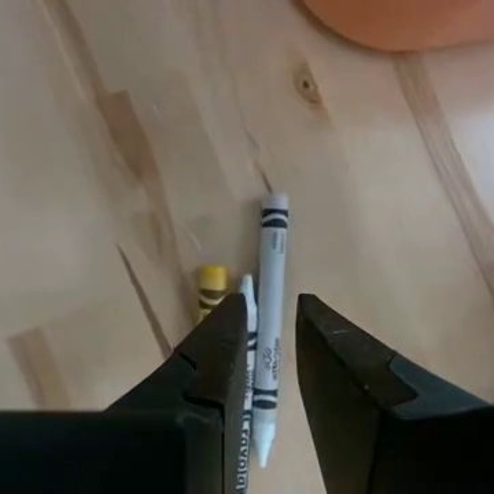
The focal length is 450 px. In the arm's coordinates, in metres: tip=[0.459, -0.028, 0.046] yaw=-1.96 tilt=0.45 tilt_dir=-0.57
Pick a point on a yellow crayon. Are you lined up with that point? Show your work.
Yellow crayon: at (214, 273)
Where the gripper would land: (258, 311)
Offset right in the picture ~ -0.015 m
Offset up in the picture ~ 0.012 m
Picture right, in the arm's axes = (cos(yaw), sin(yaw)) = (cos(-1.96), sin(-1.96)) = (-0.379, -0.925)
Picture up, in the arm's axes = (-sin(yaw), cos(yaw)) = (0.925, -0.379)
Move = offset right * picture right + offset up * picture up = -0.015 * (-0.379, -0.925) + 0.012 * (0.925, -0.379) = (0.017, 0.009) m
Goal = tip + move = (0.459, -0.028) + (0.017, 0.009) = (0.476, -0.019) m
Length of the move = sqrt(0.017**2 + 0.009**2) = 0.019 m
Lined up (within 0.02 m)? 0.019 < 0.02, so yes
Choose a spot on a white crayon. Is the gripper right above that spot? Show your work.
White crayon: at (275, 206)
Where the gripper would land: (258, 311)
Offset right in the picture ~ 0.005 m
Offset up in the picture ~ 0.036 m
Picture right, in the arm's axes = (cos(yaw), sin(yaw)) = (cos(-1.96), sin(-1.96)) = (-0.379, -0.925)
Picture up, in the arm's axes = (-sin(yaw), cos(yaw)) = (0.925, -0.379)
Move = offset right * picture right + offset up * picture up = 0.005 * (-0.379, -0.925) + 0.036 * (0.925, -0.379) = (0.031, -0.018) m
Goal = tip + move = (0.459, -0.028) + (0.031, -0.018) = (0.490, -0.046) m
Length of the move = sqrt(0.031**2 + (-0.018)**2) = 0.036 m
Lined up (within 0.02 m)? 0.036 >= 0.02, so no
